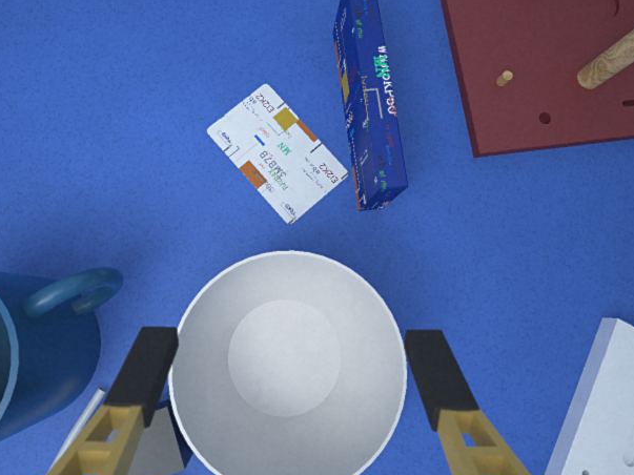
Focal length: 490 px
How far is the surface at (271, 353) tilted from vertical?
Approximately 90 degrees
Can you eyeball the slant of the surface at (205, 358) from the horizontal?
Approximately 61 degrees
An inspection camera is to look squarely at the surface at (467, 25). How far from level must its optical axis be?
Approximately 90 degrees
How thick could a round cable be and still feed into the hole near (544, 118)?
Approximately 0.8 cm
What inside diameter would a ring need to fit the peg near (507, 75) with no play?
Approximately 0.7 cm
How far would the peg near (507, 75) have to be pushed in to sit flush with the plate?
Approximately 0.9 cm
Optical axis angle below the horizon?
Approximately 80 degrees
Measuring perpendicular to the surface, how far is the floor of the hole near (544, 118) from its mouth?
Approximately 0.7 cm
